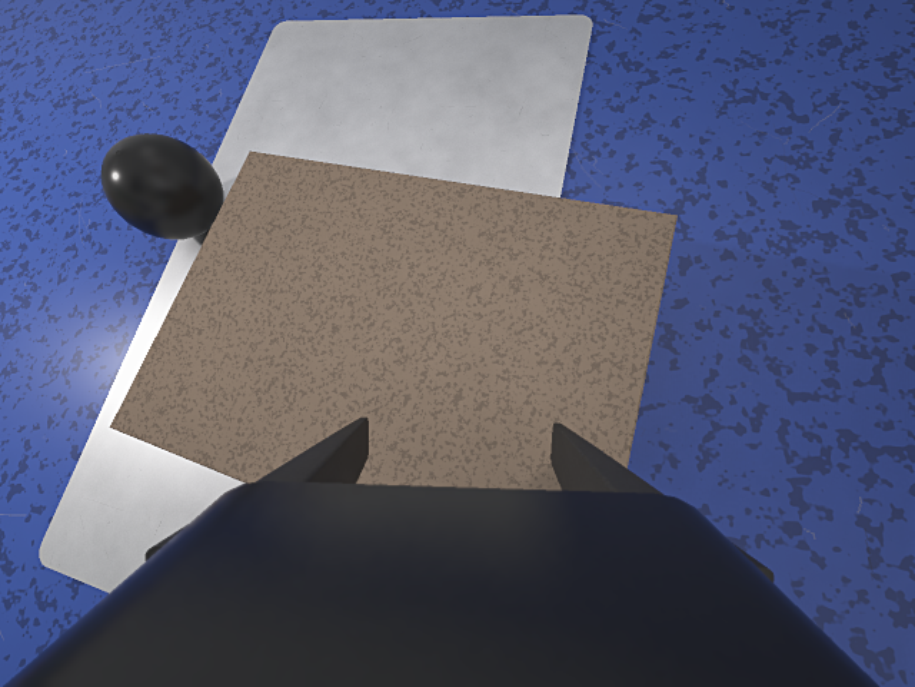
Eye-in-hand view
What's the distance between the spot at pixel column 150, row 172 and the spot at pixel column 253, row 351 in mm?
148
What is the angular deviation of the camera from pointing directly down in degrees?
19
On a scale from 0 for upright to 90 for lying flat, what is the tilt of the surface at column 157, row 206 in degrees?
25
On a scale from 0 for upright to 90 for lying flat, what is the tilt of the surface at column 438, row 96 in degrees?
90
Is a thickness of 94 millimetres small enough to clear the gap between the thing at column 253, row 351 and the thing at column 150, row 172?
Nope.
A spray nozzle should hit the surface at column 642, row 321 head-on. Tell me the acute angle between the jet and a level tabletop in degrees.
90
